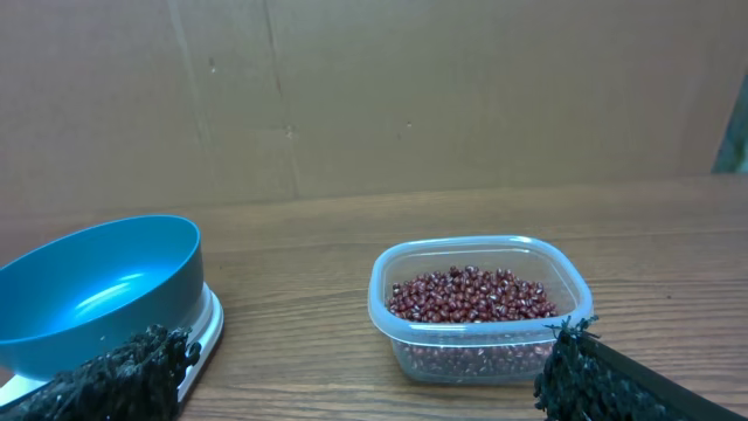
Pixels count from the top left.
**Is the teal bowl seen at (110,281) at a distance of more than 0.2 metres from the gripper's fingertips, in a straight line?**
Yes.

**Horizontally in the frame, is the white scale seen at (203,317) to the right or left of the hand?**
Left.

